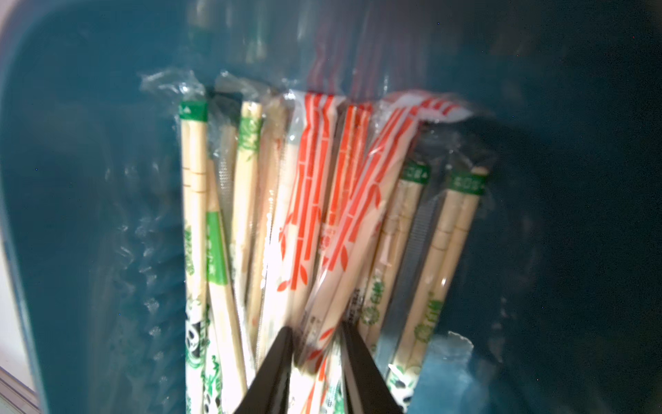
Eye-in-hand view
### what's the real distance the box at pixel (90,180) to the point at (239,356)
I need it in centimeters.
about 8.4cm

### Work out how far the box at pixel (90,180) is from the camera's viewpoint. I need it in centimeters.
about 7.9cm

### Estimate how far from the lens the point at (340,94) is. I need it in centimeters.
about 7.9cm

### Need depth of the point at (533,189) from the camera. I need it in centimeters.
about 7.4cm

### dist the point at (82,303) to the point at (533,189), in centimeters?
about 16.5cm

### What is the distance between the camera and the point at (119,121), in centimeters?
about 7.6cm

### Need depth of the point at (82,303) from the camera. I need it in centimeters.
about 8.9cm

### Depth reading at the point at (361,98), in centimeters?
about 7.9cm

